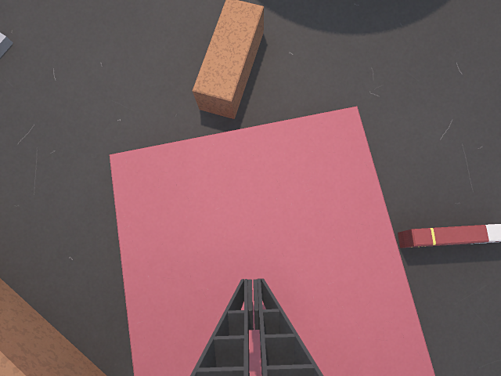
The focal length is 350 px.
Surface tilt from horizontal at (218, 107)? ~90 deg
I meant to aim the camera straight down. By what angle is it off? ~13 deg
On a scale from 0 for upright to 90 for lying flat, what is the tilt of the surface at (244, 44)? ~89 deg
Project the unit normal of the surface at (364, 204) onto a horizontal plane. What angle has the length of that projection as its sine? ~0 deg
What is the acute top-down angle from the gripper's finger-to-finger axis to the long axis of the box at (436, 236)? ~1 deg
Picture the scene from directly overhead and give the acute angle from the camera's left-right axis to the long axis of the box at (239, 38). ~73 deg
